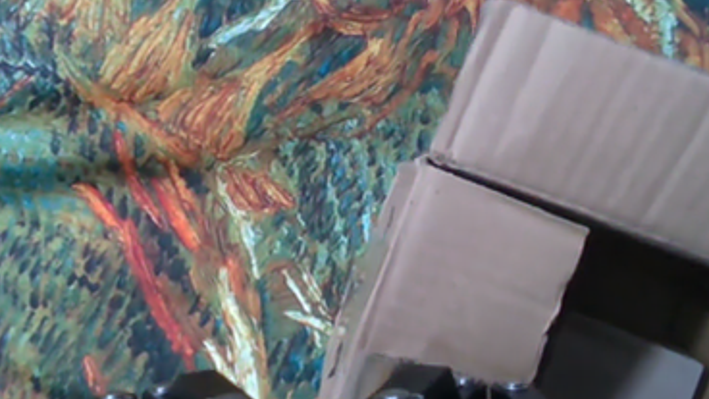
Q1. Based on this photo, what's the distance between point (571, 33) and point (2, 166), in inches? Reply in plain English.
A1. The Euclidean distance from point (571, 33) to point (2, 166) measures 10.7 inches.

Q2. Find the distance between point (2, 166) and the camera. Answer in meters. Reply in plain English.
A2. Point (2, 166) appears at a camera distance of 0.386 meters.

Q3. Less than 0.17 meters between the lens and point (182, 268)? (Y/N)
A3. N

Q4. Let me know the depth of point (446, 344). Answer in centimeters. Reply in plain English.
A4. Relative to the camera, point (446, 344) sits at a depth of 26.8 centimeters.

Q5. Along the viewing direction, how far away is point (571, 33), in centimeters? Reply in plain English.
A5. Point (571, 33) appears at a camera distance of 24.4 centimeters.

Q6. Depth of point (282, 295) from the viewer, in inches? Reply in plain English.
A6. Seen from the camera, point (282, 295) lies at a depth of 16.1 inches.

